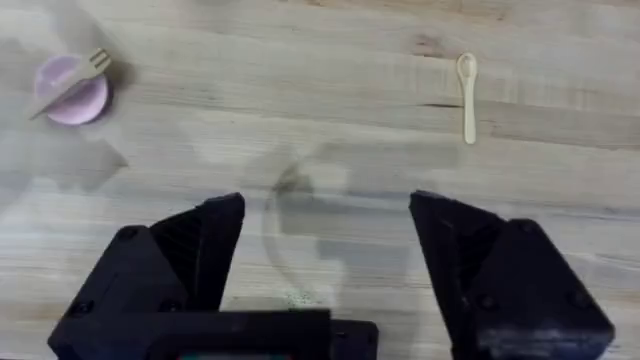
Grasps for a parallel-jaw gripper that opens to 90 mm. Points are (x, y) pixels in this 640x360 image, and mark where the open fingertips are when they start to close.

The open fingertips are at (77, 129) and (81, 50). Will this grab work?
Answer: Yes

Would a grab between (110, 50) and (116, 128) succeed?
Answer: No

